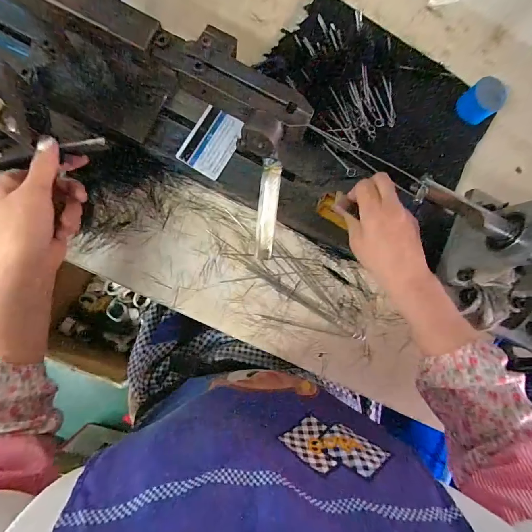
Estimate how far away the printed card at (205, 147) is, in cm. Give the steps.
Edges: (229, 114), (193, 169)
Actual span ≈ 7.8 cm
Apparent span = √((229 − 193)² + (169 − 114)²) = 66 px
Focal length ≈ 320 px
Depth = focal length × actual span ÷ apparent span = 320 × 7.8 ÷ 66 = 37.8 cm
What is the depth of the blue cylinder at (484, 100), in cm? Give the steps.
Edges: (460, 119), (503, 82)
Actual span ≈ 7.8 cm
Apparent span = √((503 − 460)² + (119 − 82)²) = 57 px
Depth = focal length × actual span ÷ apparent span = 320 × 7.8 ÷ 57 = 43.8 cm
